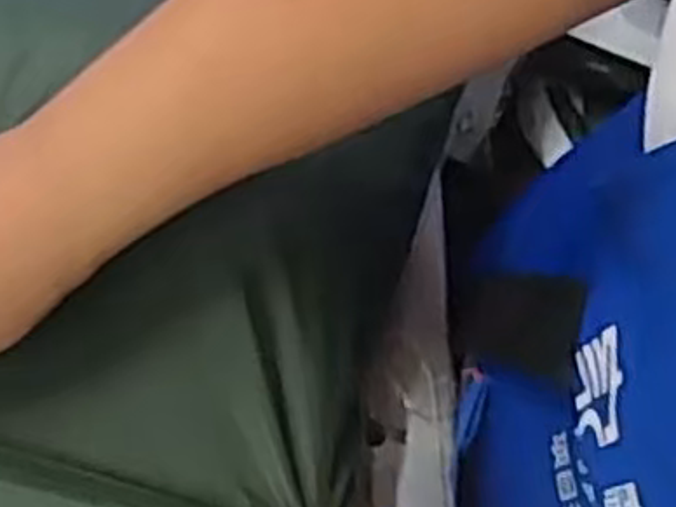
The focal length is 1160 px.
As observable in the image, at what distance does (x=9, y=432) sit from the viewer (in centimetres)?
35.4

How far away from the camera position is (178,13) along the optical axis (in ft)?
1.035

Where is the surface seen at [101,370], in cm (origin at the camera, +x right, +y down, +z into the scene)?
(-7.6, 3.7, 36.6)

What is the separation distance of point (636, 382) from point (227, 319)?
164 millimetres

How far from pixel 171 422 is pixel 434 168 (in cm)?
14.0

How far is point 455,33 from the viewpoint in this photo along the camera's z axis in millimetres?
315

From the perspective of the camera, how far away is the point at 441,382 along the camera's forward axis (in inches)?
17.66

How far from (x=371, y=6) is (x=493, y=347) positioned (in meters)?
0.138

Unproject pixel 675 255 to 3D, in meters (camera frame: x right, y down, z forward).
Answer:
(0.061, 0.000, 0.220)

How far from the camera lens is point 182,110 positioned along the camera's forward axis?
30.8cm

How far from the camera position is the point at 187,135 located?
12.18 inches

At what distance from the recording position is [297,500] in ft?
1.183

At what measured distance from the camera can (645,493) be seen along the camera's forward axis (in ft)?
0.793

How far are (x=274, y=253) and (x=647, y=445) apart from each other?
0.172 metres

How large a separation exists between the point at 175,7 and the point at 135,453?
0.452ft

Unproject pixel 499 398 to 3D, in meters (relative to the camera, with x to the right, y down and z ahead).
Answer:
(0.051, 0.046, 0.380)

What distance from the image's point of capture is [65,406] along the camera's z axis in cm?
36.0
